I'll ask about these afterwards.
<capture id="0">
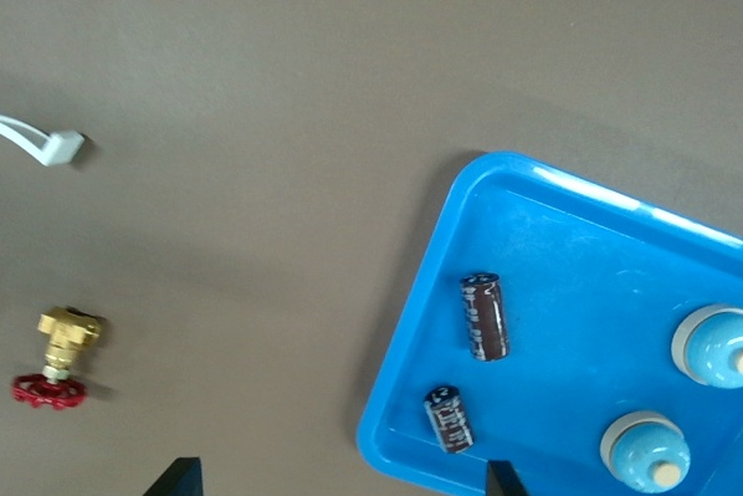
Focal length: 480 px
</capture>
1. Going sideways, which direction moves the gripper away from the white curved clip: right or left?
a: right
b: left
a
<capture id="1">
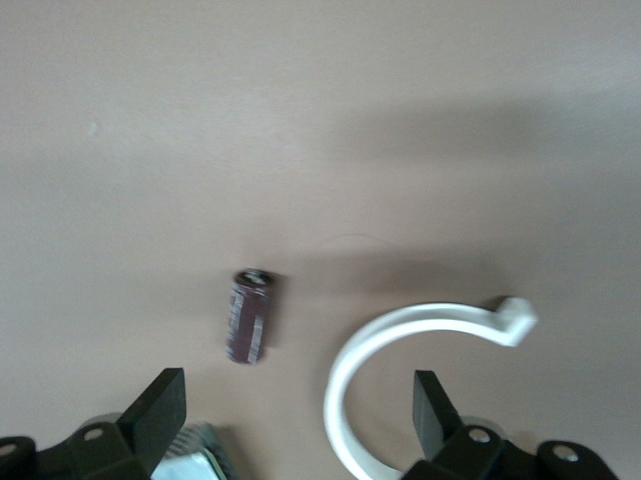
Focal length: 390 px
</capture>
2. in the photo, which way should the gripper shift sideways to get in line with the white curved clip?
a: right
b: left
a
